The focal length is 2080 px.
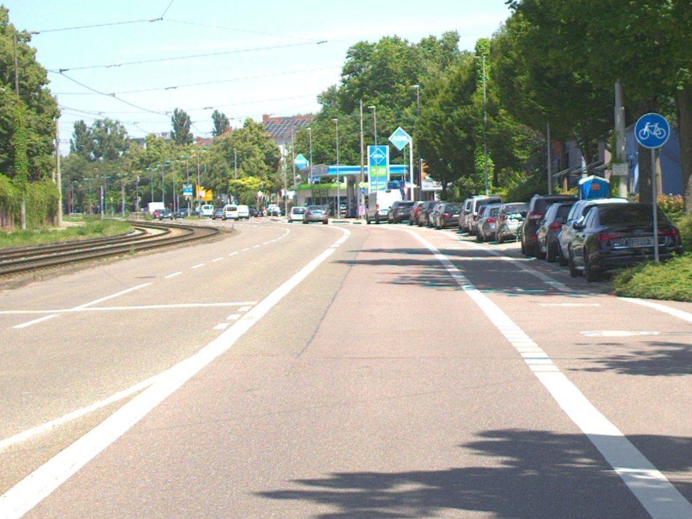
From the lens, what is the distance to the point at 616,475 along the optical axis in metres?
11.8

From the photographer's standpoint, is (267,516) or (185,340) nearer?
(267,516)

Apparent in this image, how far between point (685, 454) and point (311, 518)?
3.63 metres

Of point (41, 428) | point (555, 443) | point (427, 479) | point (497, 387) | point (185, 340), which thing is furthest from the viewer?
point (185, 340)

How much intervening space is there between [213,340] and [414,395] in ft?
22.9

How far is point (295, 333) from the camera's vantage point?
2416cm

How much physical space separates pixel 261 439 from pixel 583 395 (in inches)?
161

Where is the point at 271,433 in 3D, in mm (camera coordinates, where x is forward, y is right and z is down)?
(13935, -493, 1155)

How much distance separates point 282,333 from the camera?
24.1 metres

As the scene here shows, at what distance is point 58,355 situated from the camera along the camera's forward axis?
70.6 ft

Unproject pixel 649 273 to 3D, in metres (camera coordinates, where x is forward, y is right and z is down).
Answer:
(34.85, 5.10, 0.23)

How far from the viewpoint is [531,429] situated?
46.5ft

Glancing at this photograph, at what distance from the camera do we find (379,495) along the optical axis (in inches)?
425

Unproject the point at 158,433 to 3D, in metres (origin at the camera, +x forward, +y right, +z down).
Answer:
(13.72, -1.23, 1.13)

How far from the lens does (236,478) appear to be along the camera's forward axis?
1154cm

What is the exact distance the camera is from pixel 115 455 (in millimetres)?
12598

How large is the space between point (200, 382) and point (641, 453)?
5.70 m

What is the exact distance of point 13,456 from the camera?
41.9 ft

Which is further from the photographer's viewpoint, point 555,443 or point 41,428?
point 41,428

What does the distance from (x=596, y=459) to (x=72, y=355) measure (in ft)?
32.6

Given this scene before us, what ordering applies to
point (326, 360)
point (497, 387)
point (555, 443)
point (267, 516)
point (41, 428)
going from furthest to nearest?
1. point (326, 360)
2. point (497, 387)
3. point (41, 428)
4. point (555, 443)
5. point (267, 516)

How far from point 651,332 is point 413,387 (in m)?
7.29

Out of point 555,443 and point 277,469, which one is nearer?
point 277,469
